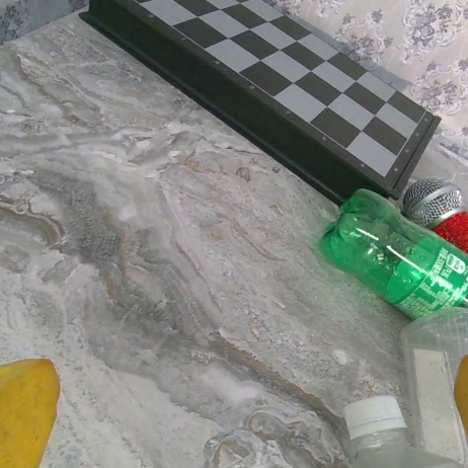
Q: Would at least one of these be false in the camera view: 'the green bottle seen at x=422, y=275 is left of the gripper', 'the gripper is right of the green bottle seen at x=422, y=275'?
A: yes
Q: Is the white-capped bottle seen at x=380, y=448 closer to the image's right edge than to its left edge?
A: yes
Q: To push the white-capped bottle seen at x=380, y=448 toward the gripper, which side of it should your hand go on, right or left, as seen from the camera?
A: right
